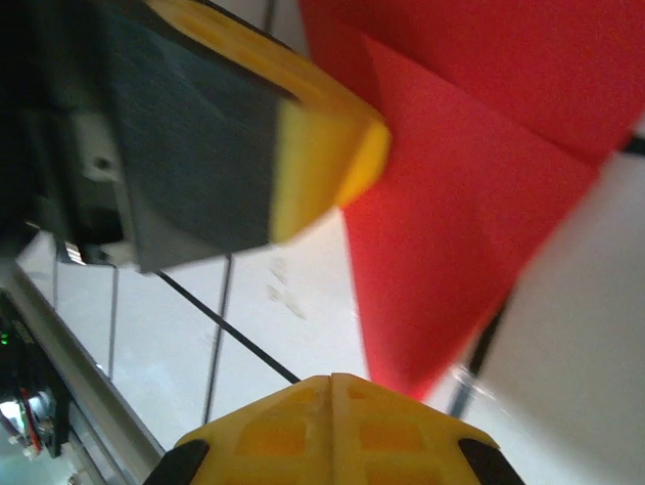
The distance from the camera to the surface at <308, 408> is 7.3 cm.
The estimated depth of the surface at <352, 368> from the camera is 12.9 cm.
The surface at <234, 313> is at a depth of 16.6 cm.
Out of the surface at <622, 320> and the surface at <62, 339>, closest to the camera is the surface at <622, 320>.
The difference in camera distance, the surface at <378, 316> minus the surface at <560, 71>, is 3.5 cm.
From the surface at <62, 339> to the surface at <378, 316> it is 30.7 cm.
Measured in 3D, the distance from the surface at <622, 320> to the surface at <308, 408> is 6.6 cm.
